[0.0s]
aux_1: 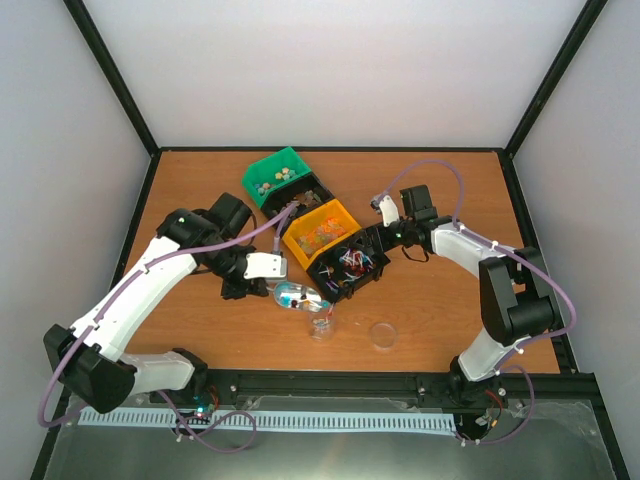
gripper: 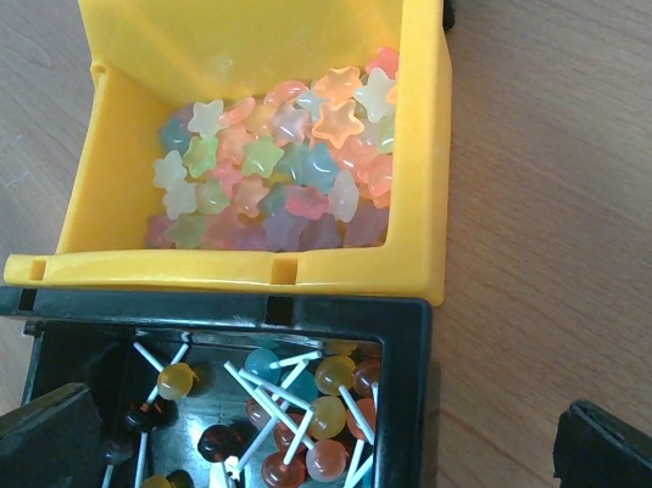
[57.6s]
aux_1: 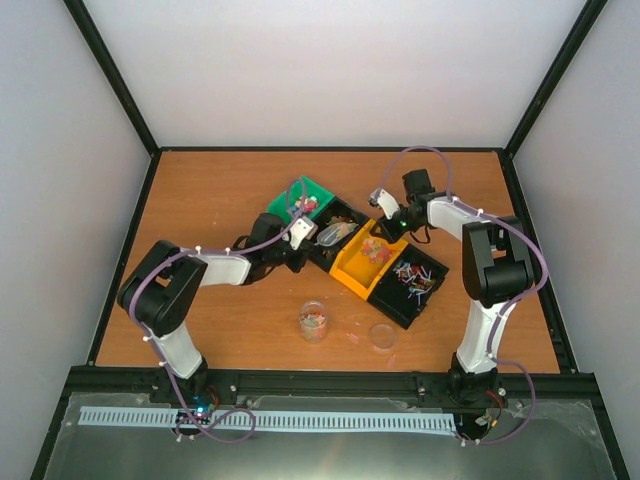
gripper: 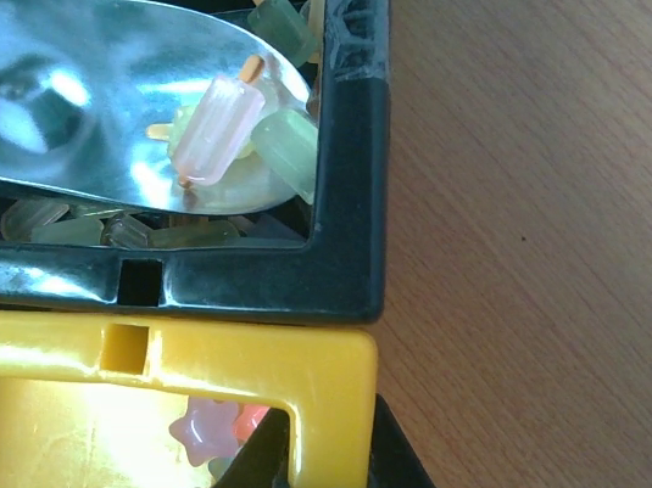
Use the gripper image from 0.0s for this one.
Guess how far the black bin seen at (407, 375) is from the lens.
Approximately 9.8 cm.
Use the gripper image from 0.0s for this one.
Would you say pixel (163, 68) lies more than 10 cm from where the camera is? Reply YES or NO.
YES.
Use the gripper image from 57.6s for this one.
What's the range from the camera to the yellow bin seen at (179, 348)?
Depth: 6.9 cm.
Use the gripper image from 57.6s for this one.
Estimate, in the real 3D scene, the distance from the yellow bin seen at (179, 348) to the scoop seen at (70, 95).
Roughly 9.0 cm.
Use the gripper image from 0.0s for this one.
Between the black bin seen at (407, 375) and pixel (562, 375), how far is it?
Close to 8.5 cm.
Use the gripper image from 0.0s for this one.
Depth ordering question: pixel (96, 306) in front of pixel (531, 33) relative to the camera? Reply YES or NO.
YES.
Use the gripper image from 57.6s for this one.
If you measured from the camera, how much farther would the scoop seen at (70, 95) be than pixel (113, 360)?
Roughly 5.5 cm.
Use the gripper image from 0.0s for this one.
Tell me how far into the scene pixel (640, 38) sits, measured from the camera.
Roughly 17.7 cm from the viewpoint.
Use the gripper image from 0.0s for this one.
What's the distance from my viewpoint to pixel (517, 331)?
It's roughly 16.4 cm from the lens.
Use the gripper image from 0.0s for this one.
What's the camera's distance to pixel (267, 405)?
Around 17.5 cm.
